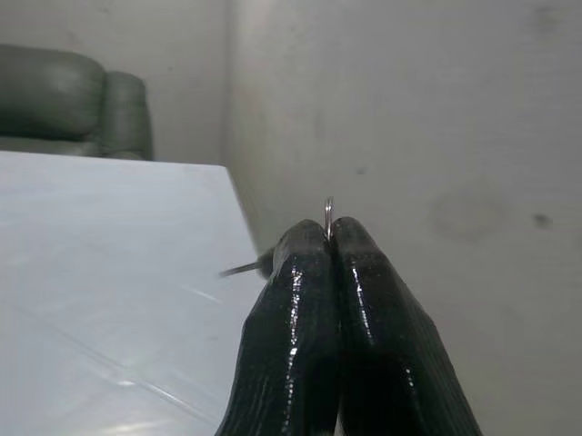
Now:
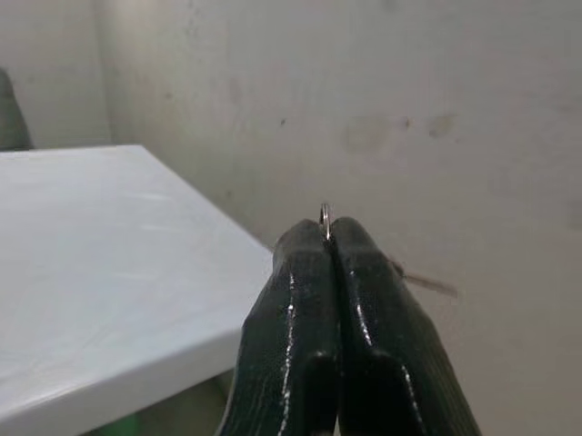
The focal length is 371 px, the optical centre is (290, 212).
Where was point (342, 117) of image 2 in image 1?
[457, 128]
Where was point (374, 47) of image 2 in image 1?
[510, 47]
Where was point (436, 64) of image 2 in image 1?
out of view
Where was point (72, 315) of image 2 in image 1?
[166, 328]
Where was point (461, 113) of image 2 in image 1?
out of view
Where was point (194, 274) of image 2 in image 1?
hidden
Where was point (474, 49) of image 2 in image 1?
out of view
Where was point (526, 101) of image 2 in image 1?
out of view
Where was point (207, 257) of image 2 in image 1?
hidden
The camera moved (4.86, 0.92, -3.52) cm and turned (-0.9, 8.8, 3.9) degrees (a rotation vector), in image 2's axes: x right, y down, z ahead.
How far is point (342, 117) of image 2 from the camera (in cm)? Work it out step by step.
In image 1: (457, 128)
Lens distortion: small
Corrected for the turn = (457, 128) rotated by (0.9, -8.8, -3.9) degrees = (387, 118)
Shift in x = 387 - 342 = 45 px
Pixels from centre = 387 - 290 = 97 px
Depth = (focal length × move right - pixels from centre × move ahead) / shift = (371 × 4.86 - 97 × (-3.52)) / 45 = (1803.06 - (-341.44)) / 45 = 2144.5 / 45 = 47.7 cm
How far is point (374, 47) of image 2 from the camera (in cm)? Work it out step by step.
In image 1: (510, 47)
Lens distortion: small
Corrected for the turn = (510, 47) rotated by (0.9, -8.8, -3.9) degrees = (429, 40)
Shift in x = 429 - 374 = 55 px
Pixels from centre = 429 - 290 = 139 px
Depth = (focal length × move right - pixels from centre × move ahead) / shift = (371 × 4.86 - 139 × (-3.52)) / 55 = (1803.06 - (-489.28)) / 55 = 2292.34 / 55 = 41.7 cm
